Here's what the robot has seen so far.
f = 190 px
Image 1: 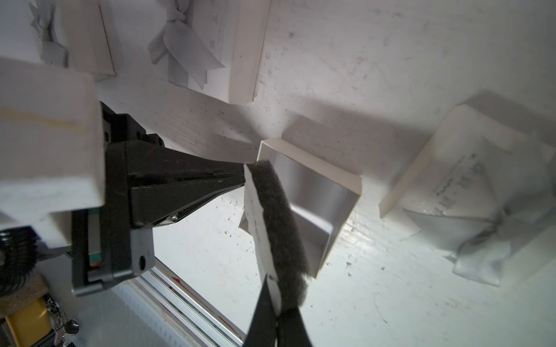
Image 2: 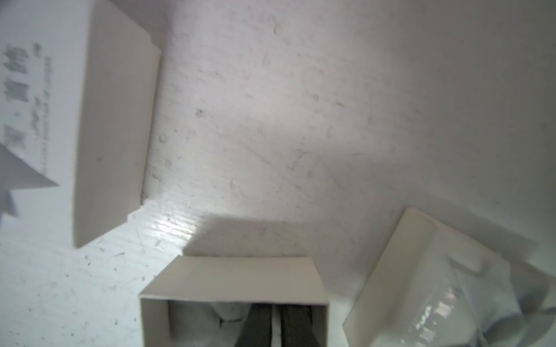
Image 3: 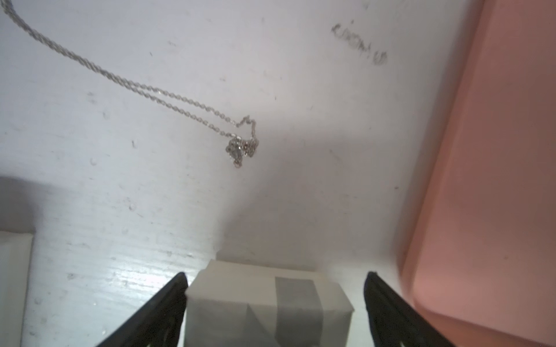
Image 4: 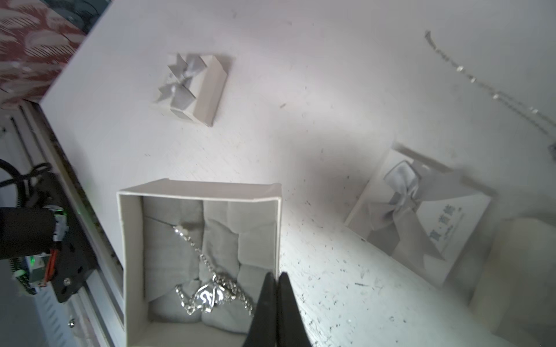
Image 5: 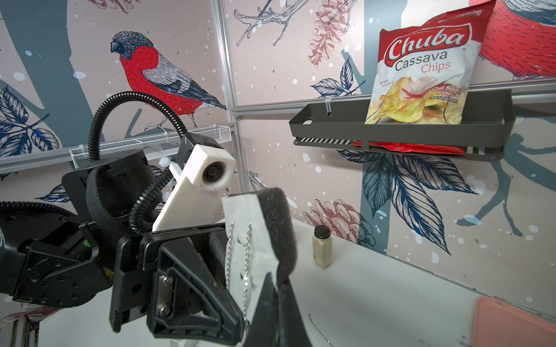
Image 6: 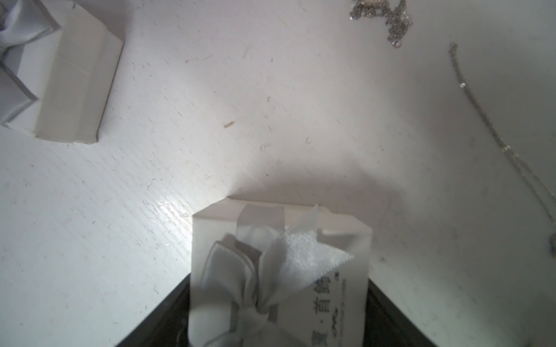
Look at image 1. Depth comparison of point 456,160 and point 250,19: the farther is point 250,19.
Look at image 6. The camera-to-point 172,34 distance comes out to 13.7cm.
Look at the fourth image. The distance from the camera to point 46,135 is 37.8cm.
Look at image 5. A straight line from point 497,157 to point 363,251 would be 39.7cm long.
